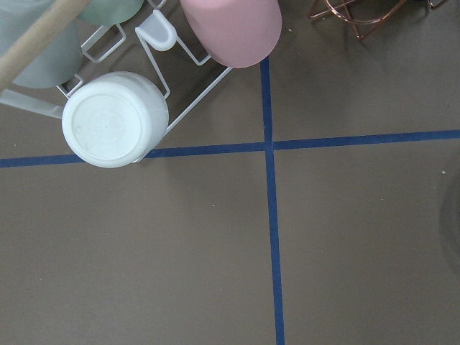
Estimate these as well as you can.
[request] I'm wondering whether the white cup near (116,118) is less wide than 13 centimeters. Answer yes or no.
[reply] yes
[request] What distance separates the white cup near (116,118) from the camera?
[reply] 21.6 centimeters
